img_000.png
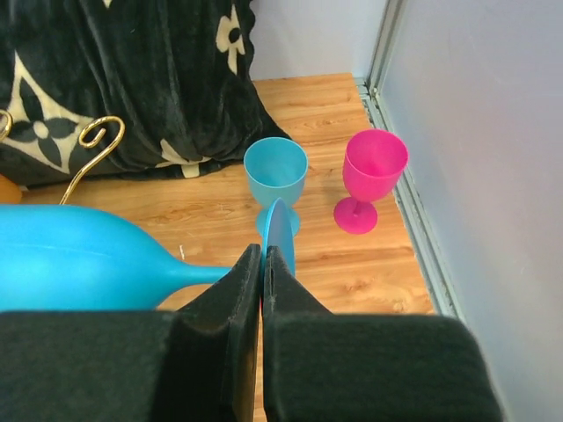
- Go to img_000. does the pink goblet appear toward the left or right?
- right
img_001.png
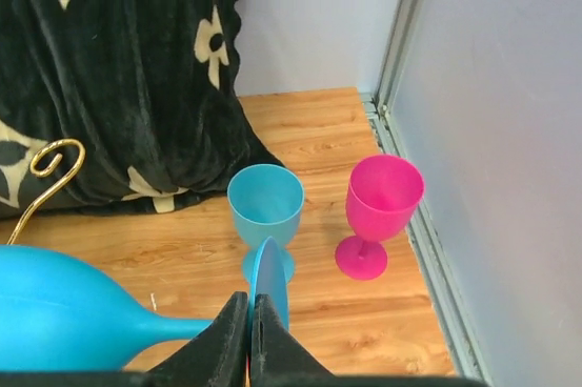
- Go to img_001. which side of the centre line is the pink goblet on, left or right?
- right
